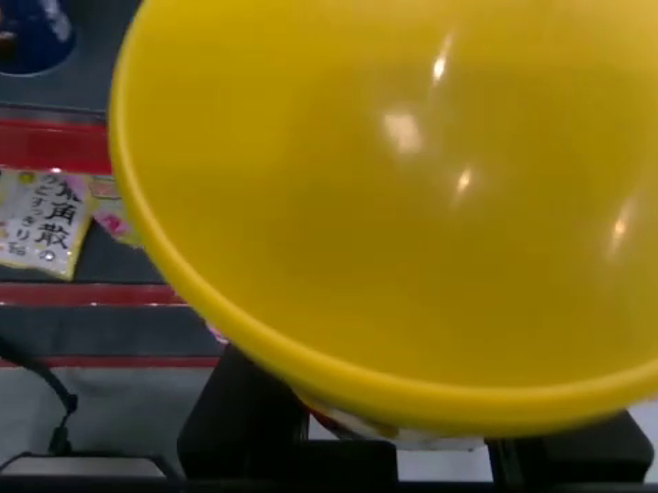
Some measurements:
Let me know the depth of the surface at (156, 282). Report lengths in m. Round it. 0.70 m
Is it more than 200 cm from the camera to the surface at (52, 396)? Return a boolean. False
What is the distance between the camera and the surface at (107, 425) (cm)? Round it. 108 cm
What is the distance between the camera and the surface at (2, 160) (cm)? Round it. 33 cm
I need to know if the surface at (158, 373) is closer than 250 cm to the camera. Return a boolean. True
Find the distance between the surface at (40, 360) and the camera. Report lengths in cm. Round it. 103 cm
